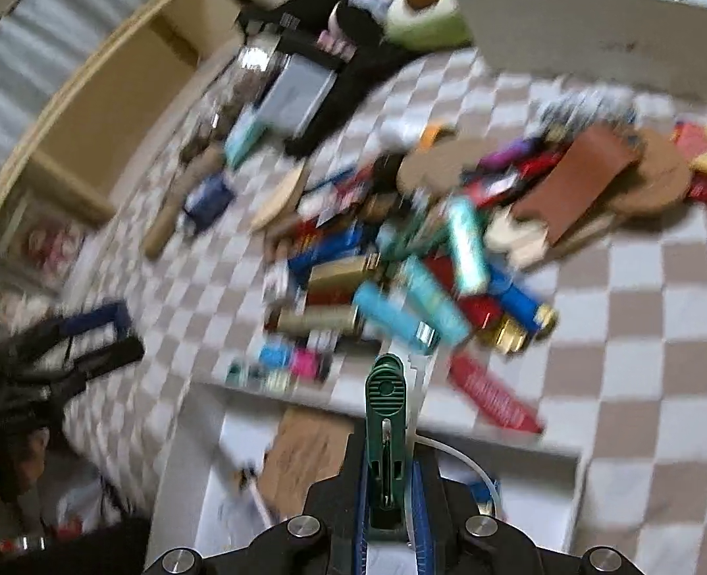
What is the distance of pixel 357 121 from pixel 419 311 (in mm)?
317

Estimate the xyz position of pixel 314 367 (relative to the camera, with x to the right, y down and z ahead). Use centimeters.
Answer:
(-3.1, 6.3, 31.8)

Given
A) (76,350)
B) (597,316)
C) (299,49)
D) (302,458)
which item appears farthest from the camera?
(76,350)

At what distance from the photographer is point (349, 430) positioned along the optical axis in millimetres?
244

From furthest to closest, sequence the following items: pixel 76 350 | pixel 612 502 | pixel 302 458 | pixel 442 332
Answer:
1. pixel 76 350
2. pixel 442 332
3. pixel 302 458
4. pixel 612 502

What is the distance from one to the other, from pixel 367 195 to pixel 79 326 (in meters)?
0.28

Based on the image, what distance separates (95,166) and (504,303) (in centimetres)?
105.9

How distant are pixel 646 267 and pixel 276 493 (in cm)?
29.9

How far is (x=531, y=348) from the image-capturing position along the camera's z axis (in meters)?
0.24

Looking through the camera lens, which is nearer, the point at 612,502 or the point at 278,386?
the point at 612,502

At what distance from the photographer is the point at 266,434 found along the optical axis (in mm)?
317

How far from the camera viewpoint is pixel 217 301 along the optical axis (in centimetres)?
45.3

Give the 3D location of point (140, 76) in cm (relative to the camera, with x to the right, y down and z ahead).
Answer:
(-63.2, -63.9, 96.7)

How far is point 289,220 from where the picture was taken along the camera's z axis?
16.69 inches

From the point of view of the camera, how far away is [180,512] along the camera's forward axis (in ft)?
1.00

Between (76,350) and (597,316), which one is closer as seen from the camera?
(597,316)

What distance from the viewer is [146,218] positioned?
684mm

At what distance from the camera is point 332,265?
377mm

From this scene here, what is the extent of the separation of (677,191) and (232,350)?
1.364 feet

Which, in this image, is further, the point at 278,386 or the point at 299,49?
the point at 299,49

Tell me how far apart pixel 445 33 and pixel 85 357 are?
531 mm

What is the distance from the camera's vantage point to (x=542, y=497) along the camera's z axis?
18.9 cm

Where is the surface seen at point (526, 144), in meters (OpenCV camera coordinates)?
(0.139, -0.123, 0.301)
